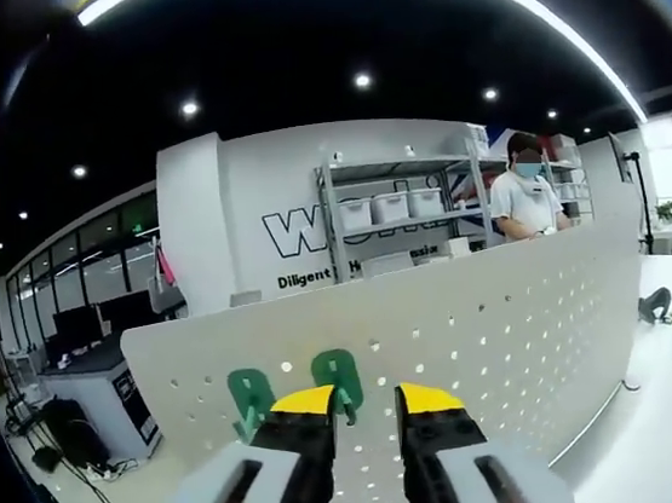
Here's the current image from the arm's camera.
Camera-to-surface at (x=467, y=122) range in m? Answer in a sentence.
Looking through the camera, the surface at (x=467, y=122) is about 3.09 m away.
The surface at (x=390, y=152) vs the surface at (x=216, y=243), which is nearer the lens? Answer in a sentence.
Of the surface at (x=216, y=243) and the surface at (x=390, y=152), the one nearer the lens is the surface at (x=216, y=243).
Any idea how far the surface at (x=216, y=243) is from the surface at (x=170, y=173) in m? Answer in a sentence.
The distance of the surface at (x=216, y=243) from the surface at (x=170, y=173) is about 0.93 m.
